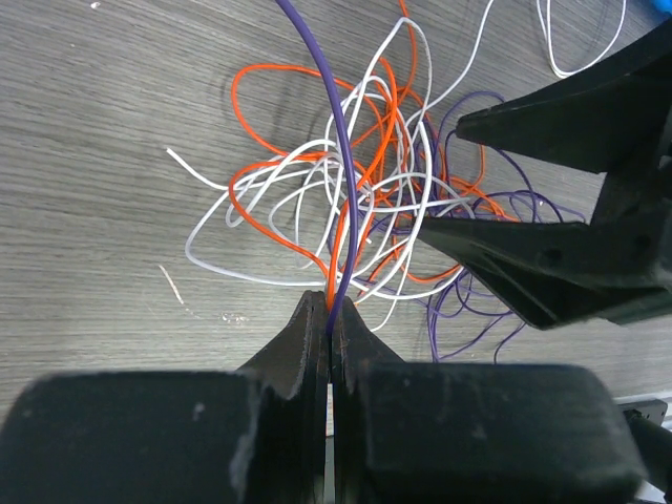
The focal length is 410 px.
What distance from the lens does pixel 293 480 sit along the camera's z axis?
6.0cm

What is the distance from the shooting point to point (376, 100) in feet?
0.77

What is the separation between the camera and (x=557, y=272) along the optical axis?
138 millimetres

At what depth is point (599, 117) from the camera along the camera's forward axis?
17.4 cm

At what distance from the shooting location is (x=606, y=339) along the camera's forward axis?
431 millimetres

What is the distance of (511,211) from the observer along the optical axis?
313 millimetres

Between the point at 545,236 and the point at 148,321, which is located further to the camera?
the point at 148,321

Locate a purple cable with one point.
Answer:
[347, 158]

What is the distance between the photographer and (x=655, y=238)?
107mm

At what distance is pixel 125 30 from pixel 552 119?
19.1cm

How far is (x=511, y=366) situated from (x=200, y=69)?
0.20 metres

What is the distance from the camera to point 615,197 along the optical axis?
0.18 m

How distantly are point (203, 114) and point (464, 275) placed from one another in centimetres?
20.9

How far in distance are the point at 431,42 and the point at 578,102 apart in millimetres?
105

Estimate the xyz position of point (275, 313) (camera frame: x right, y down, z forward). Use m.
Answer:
(-0.036, 0.034, 0.240)

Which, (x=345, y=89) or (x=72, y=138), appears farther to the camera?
(x=345, y=89)

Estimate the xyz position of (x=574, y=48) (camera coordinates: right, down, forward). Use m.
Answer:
(0.176, -0.152, 0.301)

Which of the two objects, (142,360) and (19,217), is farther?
(142,360)
